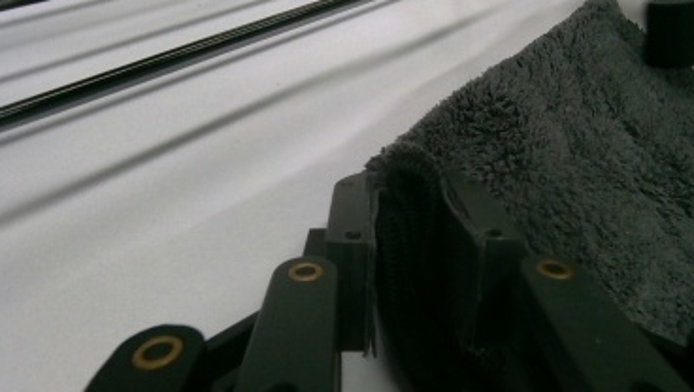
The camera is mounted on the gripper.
Please report the distance between the lens and the towel located at <604, 147>. In cm, please. Use a full sentence.
=> The distance from the camera to the towel located at <604, 147> is 11.0 cm.
Judging from the image, how far is the spot at pixel <80, 291> from the towel located at <604, 147> in cm? Use a full sentence.
=> The segment joining the spot at pixel <80, 291> and the towel located at <604, 147> has a length of 13.9 cm.
The spot at pixel <87, 6> from the spot at pixel <693, 119>, distance in cm? Use a full sentence.
=> The direct distance between the spot at pixel <87, 6> and the spot at pixel <693, 119> works out to 19.5 cm.
Estimate the camera's range to the spot at pixel <80, 291>. In cm, please. Use a full sentence.
=> Looking through the camera, the spot at pixel <80, 291> is about 9.8 cm away.
